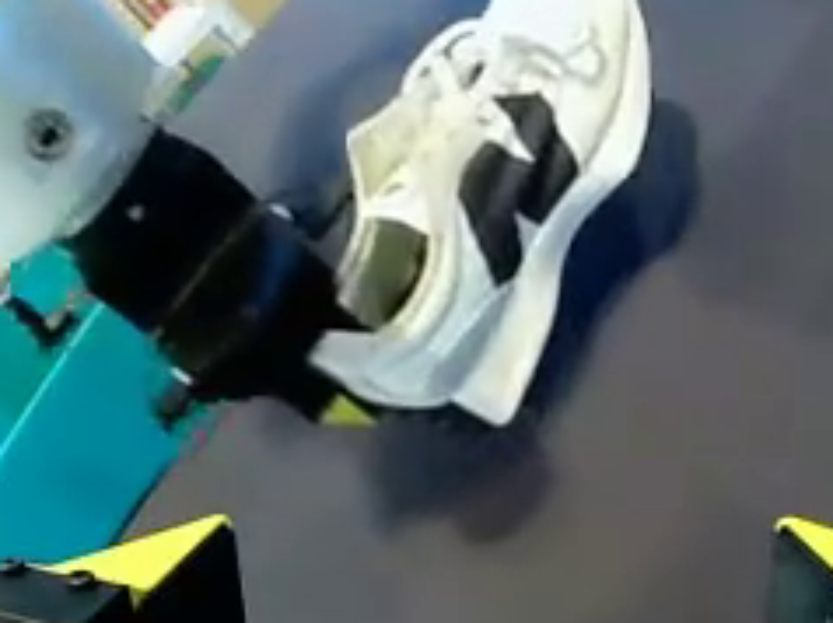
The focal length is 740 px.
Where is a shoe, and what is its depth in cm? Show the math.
Position in the image: (519, 113)
Endpoints: (364, 120), (578, 224)
Size in pixels = √((578 - 364)² + (224 - 120)²) = 238 px
Physical size ≈ 12.6 cm
Depth = focal length × physical size / size in pixels = 740 × 12.6 / 238 = 39.2 cm
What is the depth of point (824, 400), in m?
0.34
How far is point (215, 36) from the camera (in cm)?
205.9
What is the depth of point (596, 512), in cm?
37.2
